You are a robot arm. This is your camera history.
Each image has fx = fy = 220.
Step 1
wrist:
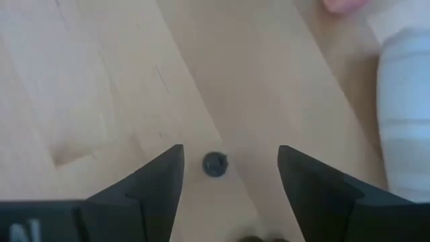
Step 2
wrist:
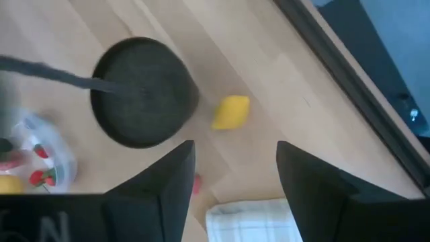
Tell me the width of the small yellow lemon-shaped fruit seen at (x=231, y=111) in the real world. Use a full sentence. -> The physical width of the small yellow lemon-shaped fruit seen at (x=231, y=111) comes out to 4.8 centimeters.
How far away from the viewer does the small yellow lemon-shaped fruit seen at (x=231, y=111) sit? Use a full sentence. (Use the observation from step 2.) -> The small yellow lemon-shaped fruit seen at (x=231, y=111) lies at roughly 29.6 centimeters from the camera.
